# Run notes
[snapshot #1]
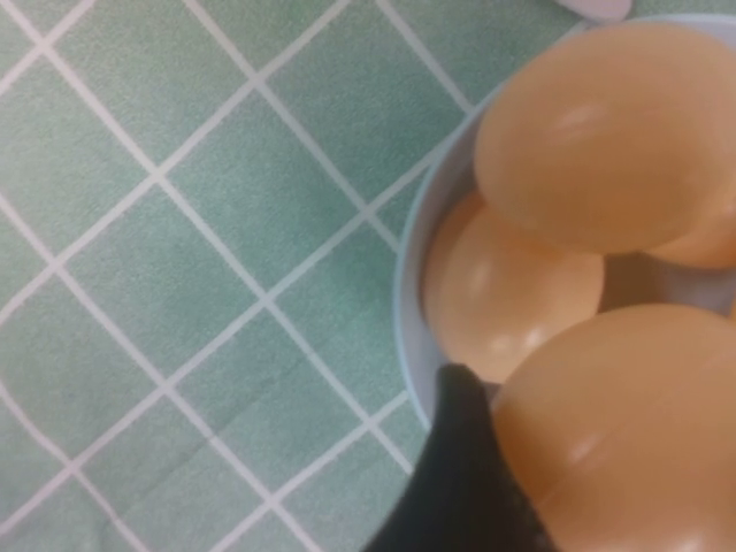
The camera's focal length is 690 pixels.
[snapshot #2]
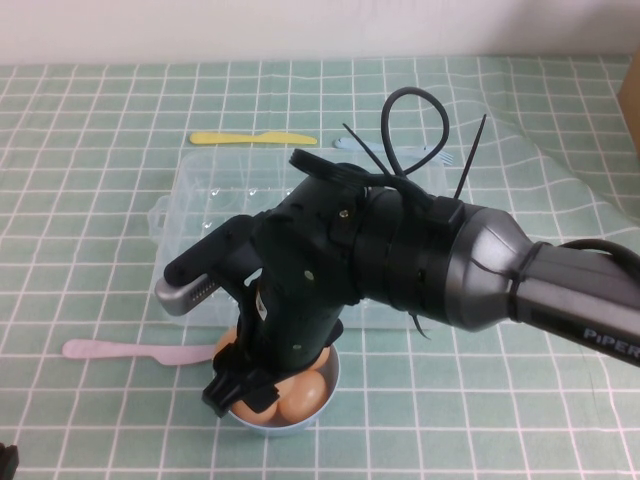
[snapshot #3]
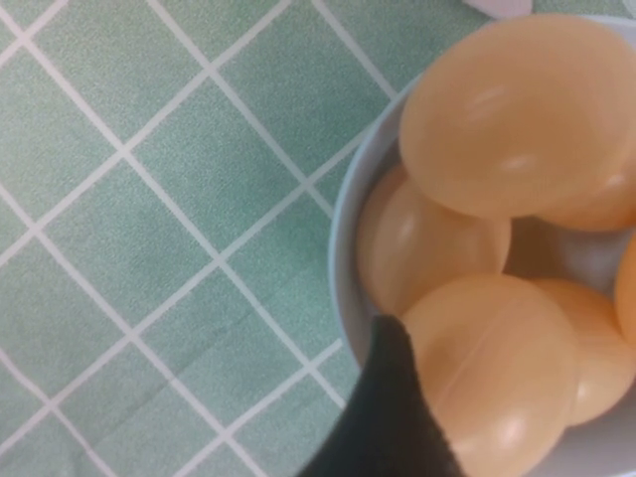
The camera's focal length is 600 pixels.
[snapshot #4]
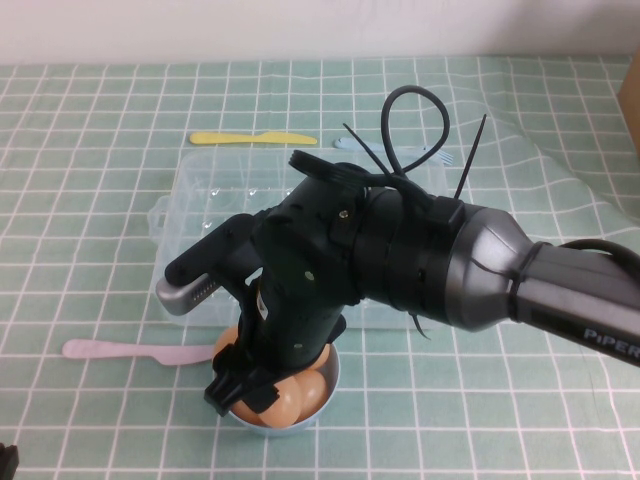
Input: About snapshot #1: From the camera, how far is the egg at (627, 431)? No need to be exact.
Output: 10 centimeters
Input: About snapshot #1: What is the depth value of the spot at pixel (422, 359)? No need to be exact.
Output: 17 centimeters
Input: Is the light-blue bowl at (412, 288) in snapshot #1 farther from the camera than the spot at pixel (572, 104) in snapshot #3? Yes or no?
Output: yes
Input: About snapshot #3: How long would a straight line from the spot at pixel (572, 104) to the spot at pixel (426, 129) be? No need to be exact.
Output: 3 centimeters
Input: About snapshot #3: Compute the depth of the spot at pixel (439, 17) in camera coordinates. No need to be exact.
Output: 19 centimeters
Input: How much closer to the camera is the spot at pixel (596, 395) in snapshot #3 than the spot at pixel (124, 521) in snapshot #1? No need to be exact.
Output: 5 centimeters
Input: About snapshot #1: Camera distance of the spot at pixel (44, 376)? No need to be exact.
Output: 21 centimeters
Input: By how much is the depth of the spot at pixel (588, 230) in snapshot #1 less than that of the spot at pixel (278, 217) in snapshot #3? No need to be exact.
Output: 7 centimeters
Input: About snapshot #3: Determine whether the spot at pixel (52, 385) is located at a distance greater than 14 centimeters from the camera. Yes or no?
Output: yes
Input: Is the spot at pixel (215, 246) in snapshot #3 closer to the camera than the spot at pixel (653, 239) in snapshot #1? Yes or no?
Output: no
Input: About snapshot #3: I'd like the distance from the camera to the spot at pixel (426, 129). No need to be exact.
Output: 13 centimeters
